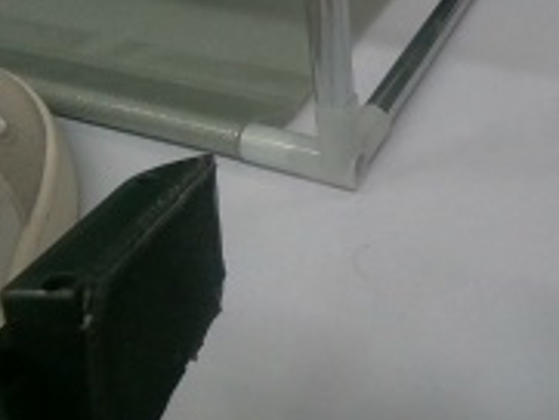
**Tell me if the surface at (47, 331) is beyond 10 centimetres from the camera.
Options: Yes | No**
No

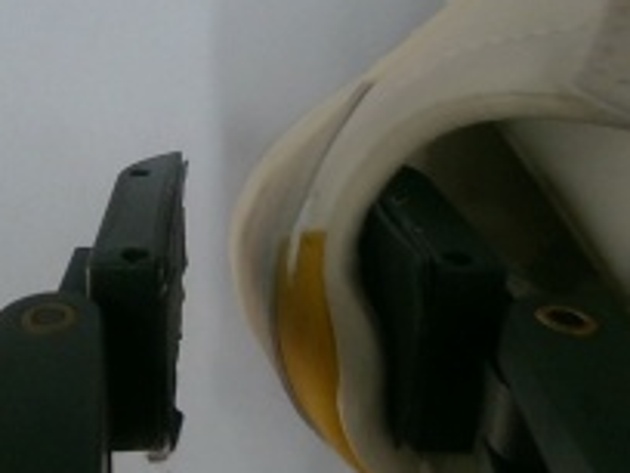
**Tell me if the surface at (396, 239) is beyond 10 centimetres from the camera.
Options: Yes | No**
No

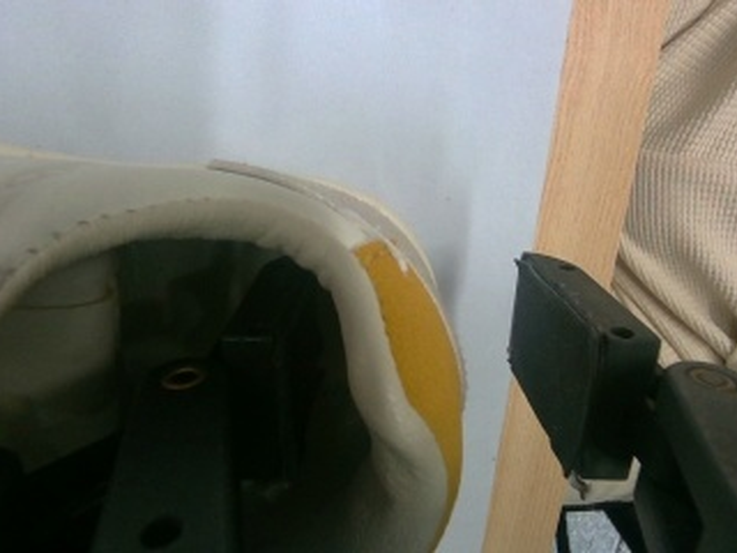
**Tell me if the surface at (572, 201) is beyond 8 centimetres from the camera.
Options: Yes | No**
Yes

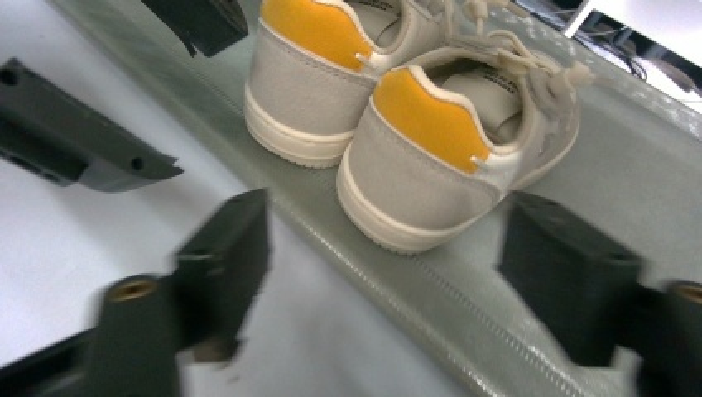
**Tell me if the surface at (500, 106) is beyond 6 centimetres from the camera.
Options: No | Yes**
Yes

